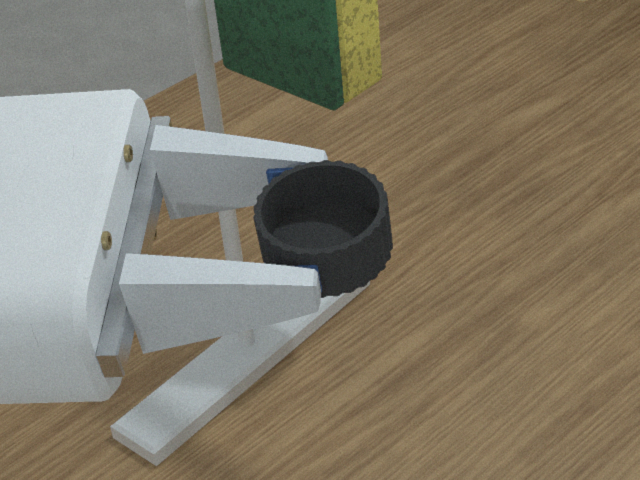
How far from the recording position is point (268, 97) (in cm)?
84.1

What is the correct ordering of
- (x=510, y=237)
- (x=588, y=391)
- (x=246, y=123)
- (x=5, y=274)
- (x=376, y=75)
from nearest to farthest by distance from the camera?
(x=5, y=274)
(x=376, y=75)
(x=588, y=391)
(x=510, y=237)
(x=246, y=123)

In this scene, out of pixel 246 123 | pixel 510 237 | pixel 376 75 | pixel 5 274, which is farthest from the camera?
pixel 246 123

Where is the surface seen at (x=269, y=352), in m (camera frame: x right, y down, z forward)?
(-0.025, 0.056, 0.628)

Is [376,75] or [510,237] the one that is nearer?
[376,75]

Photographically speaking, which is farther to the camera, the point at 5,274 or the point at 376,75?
the point at 376,75

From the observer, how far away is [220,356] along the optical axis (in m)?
0.627

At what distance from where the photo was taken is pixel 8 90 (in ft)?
7.261

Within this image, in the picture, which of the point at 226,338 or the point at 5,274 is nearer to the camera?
the point at 5,274

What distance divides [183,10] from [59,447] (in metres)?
1.881

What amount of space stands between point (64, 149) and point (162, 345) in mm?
61

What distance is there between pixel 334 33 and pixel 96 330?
19.7 cm

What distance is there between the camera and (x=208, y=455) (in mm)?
592

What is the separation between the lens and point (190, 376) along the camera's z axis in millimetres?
617

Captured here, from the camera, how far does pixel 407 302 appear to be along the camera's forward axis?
26.24 inches

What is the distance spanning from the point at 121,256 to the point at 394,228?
392 millimetres

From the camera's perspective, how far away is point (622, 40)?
2.835 feet

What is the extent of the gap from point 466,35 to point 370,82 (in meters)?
0.400

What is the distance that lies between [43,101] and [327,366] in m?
0.300

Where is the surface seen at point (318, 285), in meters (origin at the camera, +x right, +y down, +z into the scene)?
(0.000, 0.012, 0.326)

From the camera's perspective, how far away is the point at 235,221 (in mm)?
584

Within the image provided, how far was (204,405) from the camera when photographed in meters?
0.601

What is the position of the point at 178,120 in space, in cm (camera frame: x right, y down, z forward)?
(-9.3, -7.8, 82.7)
